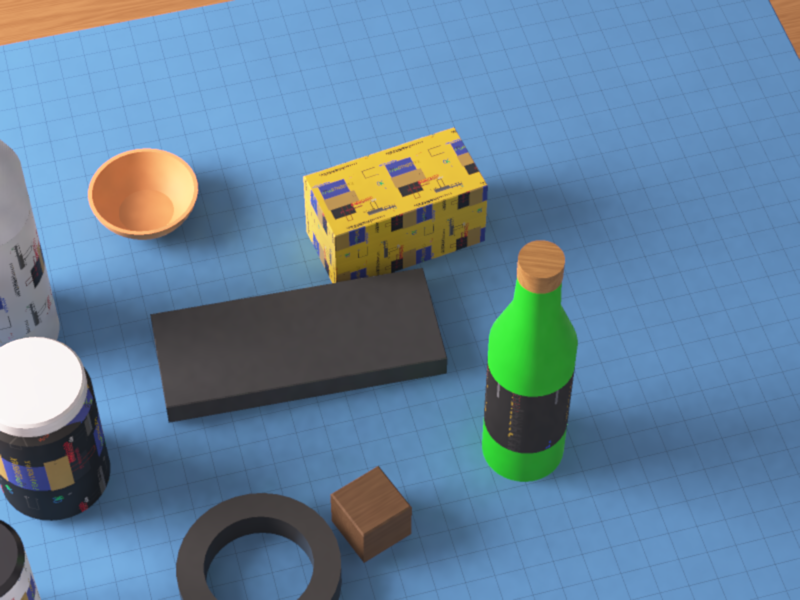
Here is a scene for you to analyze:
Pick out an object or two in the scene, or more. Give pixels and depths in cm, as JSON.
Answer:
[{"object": "jar", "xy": [49, 431], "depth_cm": 133.9}]

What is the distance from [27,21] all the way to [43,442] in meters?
1.301

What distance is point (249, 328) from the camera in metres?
1.502

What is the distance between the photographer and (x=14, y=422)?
1.330m

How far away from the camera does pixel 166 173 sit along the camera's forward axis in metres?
1.597

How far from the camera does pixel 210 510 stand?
1.410 meters

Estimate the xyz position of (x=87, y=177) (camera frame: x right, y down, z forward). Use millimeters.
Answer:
(-251, -98, 1613)

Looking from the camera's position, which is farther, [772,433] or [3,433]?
[772,433]

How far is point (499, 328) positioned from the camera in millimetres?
1341

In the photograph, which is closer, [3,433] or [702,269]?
[3,433]

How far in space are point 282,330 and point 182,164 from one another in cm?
17.5

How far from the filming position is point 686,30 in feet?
5.598

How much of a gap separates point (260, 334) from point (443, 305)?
146 mm

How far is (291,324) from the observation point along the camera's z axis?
1.504 m

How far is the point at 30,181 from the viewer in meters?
1.611

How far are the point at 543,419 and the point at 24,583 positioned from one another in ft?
1.203

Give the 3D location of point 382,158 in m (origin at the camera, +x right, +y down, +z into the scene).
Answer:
(-0.013, -0.108, 1.533)
